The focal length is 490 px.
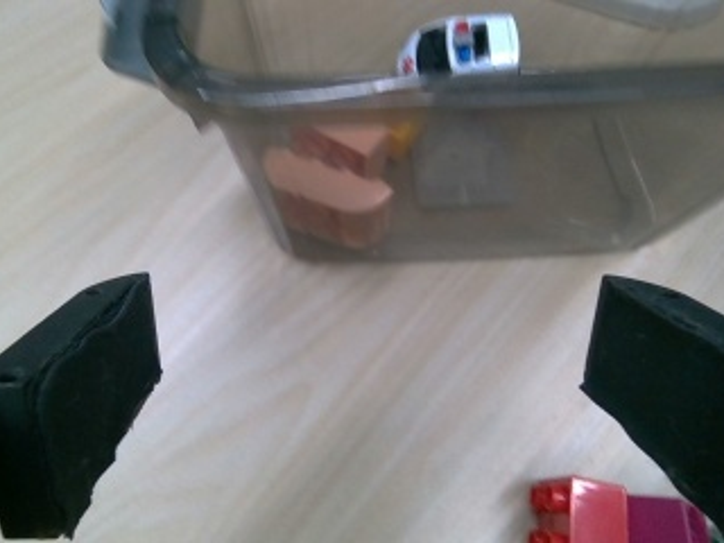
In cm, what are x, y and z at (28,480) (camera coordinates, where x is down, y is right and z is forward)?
(2.7, -4.2, 5.9)

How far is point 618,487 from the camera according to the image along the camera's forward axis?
17.8 centimetres

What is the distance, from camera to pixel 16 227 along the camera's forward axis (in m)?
0.251

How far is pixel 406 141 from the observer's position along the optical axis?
152mm

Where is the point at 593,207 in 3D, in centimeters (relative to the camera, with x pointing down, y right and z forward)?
(-2.6, 9.1, 20.1)

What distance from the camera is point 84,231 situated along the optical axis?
9.86 inches

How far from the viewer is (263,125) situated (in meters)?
0.126

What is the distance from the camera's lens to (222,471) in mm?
203

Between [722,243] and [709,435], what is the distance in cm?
23.0

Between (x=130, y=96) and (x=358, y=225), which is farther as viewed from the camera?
(x=130, y=96)

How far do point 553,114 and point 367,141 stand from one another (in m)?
0.052

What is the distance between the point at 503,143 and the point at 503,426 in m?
0.124

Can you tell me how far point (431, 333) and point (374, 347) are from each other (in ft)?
0.090

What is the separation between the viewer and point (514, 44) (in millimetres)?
250

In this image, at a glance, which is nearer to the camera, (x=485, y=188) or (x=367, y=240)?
(x=485, y=188)

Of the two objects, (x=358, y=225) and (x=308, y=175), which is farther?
(x=358, y=225)

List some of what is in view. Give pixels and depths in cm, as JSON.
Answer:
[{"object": "red brick", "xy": [580, 510], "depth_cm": 17.4}]

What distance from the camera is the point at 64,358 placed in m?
0.063
